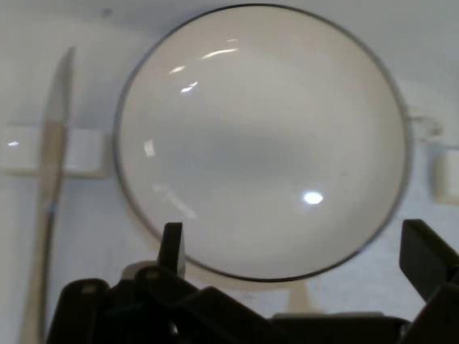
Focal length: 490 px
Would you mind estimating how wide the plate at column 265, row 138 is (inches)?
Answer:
Roughly 7.5 inches.
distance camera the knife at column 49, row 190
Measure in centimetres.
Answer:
About 34.0 centimetres.
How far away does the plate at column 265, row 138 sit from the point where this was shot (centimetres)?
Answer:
Its depth is about 33.8 centimetres.
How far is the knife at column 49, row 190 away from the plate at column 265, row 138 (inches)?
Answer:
Roughly 6.1 inches in a straight line.
